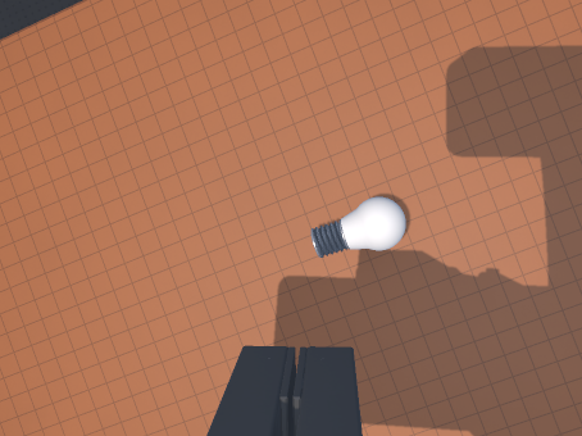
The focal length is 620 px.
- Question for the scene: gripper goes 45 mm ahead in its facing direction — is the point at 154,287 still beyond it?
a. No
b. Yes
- b
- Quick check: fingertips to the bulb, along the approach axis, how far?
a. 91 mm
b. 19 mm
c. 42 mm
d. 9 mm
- a
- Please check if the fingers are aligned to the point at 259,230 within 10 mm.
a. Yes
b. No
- b
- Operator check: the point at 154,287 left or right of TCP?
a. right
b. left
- b
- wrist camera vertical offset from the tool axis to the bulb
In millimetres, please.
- 5 mm up
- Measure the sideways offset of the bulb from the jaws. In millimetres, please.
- 16 mm right
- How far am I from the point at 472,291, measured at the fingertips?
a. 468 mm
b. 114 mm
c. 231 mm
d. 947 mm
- b
